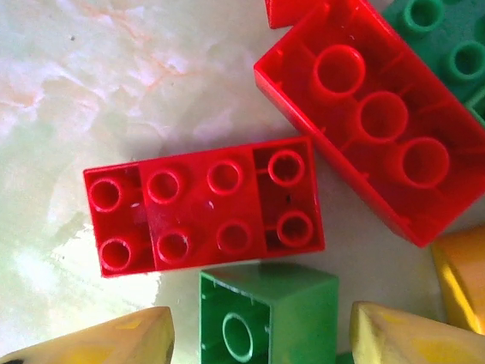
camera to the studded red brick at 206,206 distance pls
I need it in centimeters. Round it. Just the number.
9
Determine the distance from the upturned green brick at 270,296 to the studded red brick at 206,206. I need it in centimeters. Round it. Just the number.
3
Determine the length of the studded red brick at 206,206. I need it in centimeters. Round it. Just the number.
6
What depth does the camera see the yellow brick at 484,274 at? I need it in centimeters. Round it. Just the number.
9
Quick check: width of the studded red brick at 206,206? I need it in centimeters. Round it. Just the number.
3
